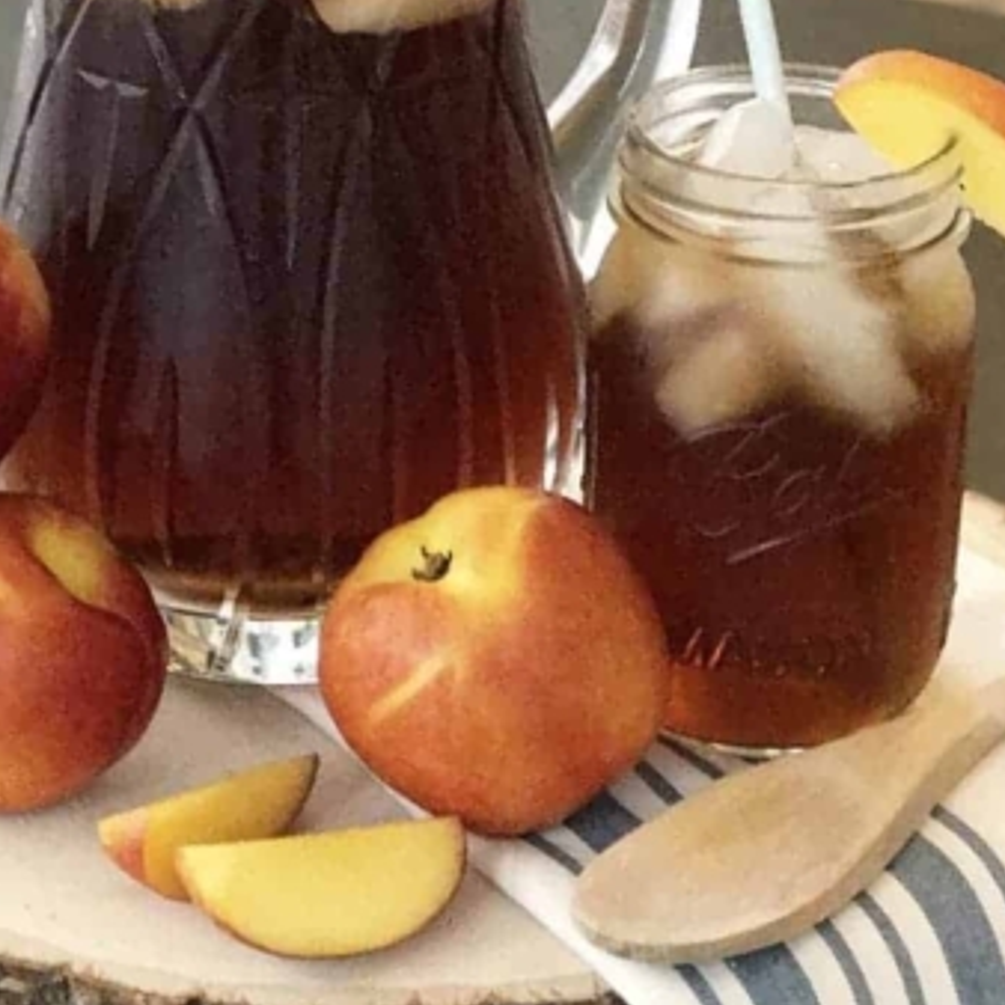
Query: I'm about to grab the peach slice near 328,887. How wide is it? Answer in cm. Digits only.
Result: 2.4
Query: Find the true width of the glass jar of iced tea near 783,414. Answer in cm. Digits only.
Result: 7.9
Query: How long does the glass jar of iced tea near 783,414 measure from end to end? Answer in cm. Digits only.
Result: 14.1
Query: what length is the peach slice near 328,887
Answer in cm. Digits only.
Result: 5.3
